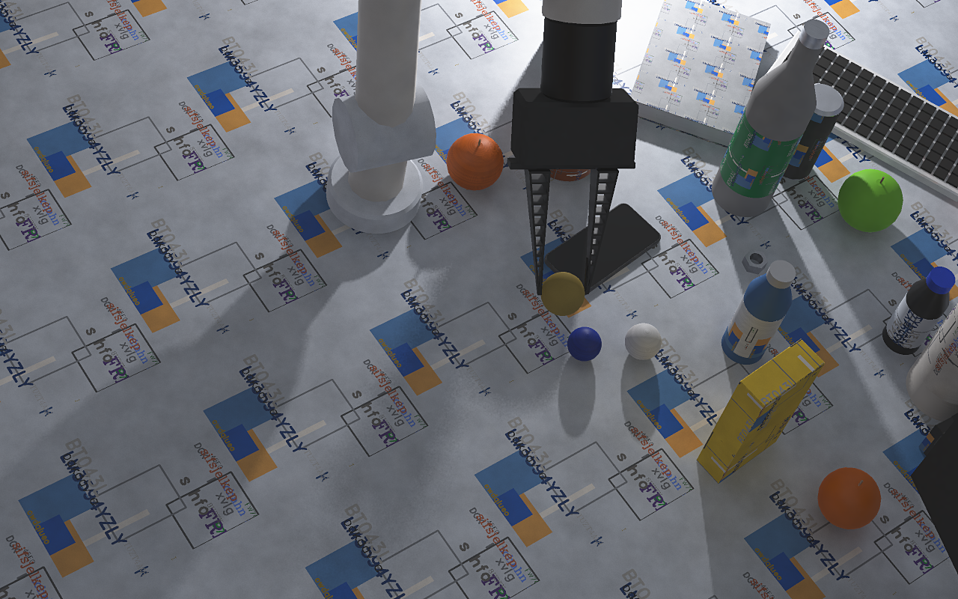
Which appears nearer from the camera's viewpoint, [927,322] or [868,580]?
[868,580]

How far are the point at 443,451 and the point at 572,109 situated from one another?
0.54 m

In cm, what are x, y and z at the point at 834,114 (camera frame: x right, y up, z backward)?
(43.5, 22.7, -193.1)

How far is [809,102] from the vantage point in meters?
1.83

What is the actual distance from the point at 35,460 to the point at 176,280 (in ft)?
0.89

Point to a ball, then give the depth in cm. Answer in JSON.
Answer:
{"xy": [643, 341], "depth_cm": 181.3}

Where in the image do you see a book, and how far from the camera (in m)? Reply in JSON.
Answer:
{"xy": [700, 69], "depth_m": 2.084}

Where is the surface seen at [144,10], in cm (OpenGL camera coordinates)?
(-43.1, 37.2, -203.4)

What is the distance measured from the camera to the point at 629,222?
194.7cm

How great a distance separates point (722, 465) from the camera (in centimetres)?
174.1

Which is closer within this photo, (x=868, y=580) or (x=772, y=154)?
(x=868, y=580)

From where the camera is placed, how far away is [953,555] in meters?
1.67

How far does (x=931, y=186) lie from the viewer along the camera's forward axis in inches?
81.14

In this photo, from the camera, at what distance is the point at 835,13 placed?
87.54 inches

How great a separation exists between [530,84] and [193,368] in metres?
0.61

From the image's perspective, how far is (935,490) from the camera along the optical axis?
5.516 ft

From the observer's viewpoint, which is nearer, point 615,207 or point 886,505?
point 886,505

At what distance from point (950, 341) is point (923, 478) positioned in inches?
6.70

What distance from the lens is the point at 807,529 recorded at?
5.747 feet
